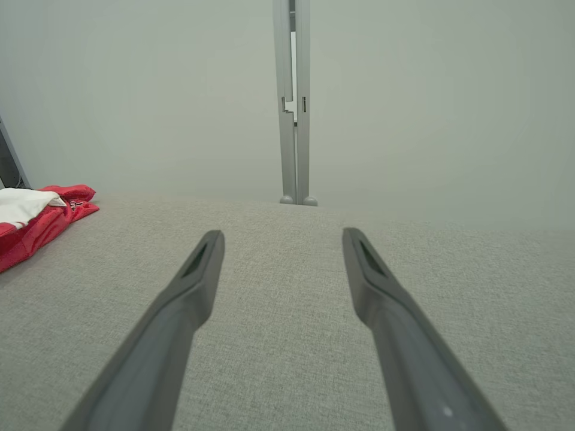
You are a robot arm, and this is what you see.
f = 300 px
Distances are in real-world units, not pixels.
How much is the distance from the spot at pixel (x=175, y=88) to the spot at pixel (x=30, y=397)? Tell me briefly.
74.5cm or so.

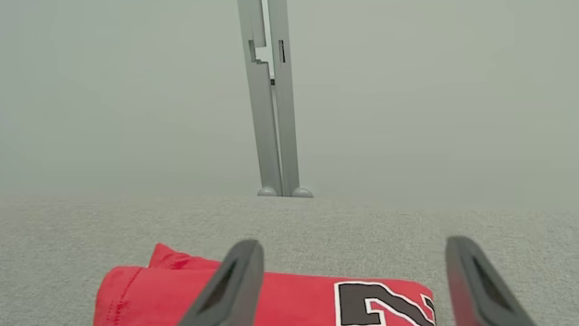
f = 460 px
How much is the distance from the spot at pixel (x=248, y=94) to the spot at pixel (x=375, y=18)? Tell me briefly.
24.8cm or so.

